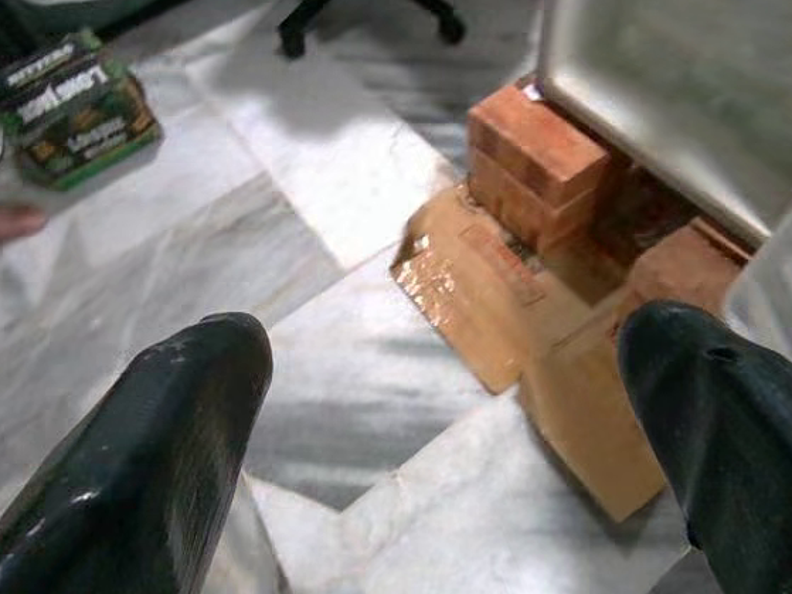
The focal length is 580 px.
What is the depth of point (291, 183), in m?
1.08
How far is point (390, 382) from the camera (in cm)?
86.6
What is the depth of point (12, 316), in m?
1.00
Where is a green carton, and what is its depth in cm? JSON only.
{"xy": [77, 107], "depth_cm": 103.2}
